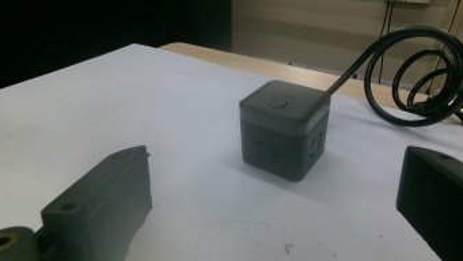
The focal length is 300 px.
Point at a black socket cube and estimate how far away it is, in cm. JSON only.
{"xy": [284, 109], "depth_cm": 22.3}
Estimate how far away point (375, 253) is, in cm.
18.4
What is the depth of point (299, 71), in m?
0.478
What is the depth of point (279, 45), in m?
1.595
